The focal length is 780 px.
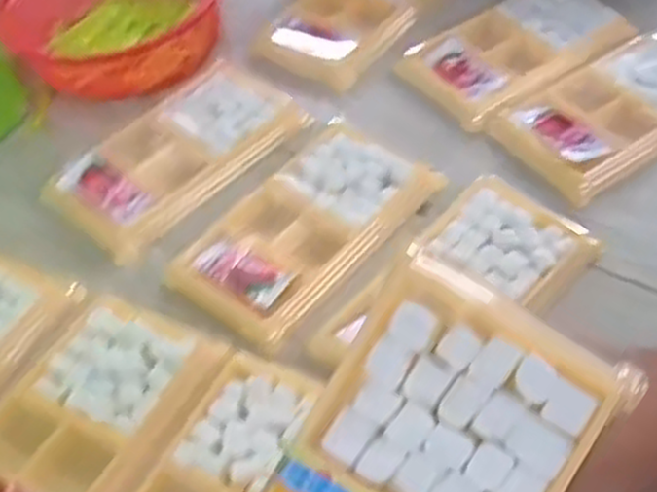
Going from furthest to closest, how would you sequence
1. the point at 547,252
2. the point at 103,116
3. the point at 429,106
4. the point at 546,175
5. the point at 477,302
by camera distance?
1. the point at 103,116
2. the point at 429,106
3. the point at 546,175
4. the point at 547,252
5. the point at 477,302

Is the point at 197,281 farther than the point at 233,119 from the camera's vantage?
No

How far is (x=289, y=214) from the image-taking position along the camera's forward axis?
1.389 ft

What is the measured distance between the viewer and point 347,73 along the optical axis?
0.50 m

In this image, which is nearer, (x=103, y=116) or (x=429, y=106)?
(x=429, y=106)

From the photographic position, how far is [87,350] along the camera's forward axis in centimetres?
39.2

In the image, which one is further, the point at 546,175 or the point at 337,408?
the point at 546,175

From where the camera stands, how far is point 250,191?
44.0cm

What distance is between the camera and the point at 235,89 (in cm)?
49.3

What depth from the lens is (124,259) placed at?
1.427ft

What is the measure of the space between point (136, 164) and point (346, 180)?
121 mm

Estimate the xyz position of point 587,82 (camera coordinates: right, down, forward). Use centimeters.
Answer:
(15.1, -9.6, 44.7)

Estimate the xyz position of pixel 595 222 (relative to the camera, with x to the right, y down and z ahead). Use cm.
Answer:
(13.7, -1.3, 38.7)

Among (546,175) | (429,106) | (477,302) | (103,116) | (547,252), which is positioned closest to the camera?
(477,302)

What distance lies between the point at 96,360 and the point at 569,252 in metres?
0.23

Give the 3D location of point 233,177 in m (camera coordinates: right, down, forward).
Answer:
(-0.049, -0.037, 0.452)

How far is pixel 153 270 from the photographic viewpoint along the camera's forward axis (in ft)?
1.40

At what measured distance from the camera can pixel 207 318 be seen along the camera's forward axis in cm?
39.5

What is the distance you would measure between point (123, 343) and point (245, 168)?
0.12 m

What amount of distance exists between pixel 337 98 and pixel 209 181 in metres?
0.10

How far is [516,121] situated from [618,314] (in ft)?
0.45

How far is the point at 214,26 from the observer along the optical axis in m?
0.54

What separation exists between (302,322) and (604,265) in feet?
0.49
